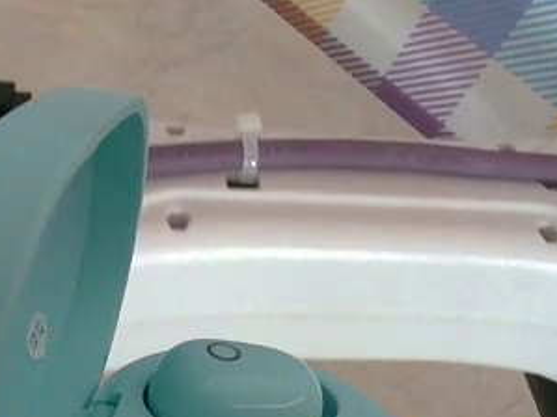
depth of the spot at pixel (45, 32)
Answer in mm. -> Its depth is about 620 mm.
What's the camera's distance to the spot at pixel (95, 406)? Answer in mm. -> It's roughly 83 mm from the lens.
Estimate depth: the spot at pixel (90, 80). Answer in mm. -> Roughly 596 mm.
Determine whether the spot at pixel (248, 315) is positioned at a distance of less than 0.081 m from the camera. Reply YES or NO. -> NO
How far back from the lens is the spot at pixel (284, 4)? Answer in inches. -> Somewhere near 35.8 in.
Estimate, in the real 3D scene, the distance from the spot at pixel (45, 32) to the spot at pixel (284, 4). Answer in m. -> Looks like 0.366 m.
